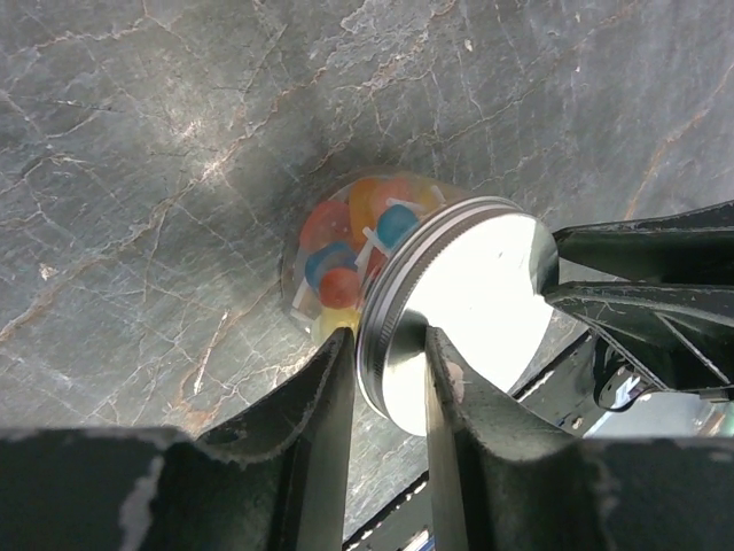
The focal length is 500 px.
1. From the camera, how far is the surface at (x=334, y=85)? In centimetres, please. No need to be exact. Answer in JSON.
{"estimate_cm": 17}
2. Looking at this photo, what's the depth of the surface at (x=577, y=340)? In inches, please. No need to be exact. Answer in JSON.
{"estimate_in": 14}
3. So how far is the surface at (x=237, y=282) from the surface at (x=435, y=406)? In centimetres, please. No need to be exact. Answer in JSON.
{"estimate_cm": 10}
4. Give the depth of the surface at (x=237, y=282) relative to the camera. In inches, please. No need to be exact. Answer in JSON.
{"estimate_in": 7}
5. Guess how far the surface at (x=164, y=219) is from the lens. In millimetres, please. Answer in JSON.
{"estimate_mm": 155}
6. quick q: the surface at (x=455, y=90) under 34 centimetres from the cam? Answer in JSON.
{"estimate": true}
